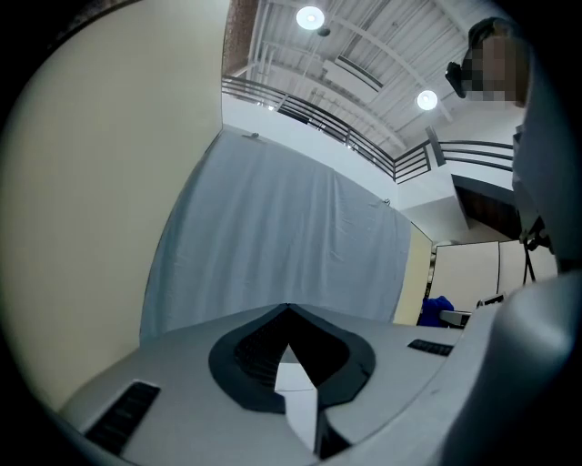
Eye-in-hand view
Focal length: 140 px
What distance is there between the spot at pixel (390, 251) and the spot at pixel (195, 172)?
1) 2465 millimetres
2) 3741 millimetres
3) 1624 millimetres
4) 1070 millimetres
3
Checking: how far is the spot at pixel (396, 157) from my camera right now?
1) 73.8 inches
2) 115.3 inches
2
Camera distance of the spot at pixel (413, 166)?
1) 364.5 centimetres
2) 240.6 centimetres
2
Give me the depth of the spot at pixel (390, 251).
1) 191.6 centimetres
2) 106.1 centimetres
2
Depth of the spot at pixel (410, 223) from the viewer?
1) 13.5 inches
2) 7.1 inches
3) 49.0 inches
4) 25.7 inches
3
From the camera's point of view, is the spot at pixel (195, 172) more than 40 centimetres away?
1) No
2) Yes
2
